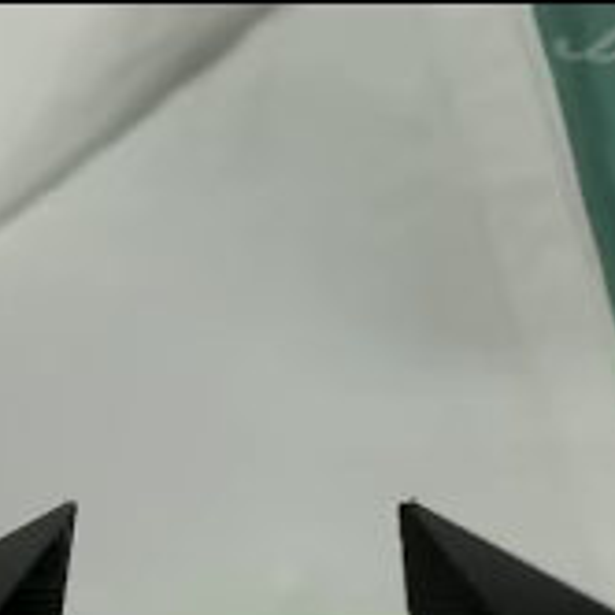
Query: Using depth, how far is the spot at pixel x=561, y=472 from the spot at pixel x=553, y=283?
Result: Taking depth into account, the spot at pixel x=561, y=472 and the spot at pixel x=553, y=283 are 1.9 inches apart.
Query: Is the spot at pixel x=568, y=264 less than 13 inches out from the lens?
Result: yes
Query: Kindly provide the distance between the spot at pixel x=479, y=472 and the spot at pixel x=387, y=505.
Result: The straight-line distance between the spot at pixel x=479, y=472 and the spot at pixel x=387, y=505 is 1.3 inches.
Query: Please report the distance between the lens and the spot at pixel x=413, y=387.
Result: The image puts the spot at pixel x=413, y=387 at a depth of 9.5 inches.
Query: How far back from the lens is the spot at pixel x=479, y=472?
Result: The depth at the spot at pixel x=479, y=472 is 9.2 inches.
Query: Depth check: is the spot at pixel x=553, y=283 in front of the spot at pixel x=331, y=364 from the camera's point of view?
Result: yes
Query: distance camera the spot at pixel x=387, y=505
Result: From the viewpoint of this photo, the spot at pixel x=387, y=505 is 10.0 inches away.
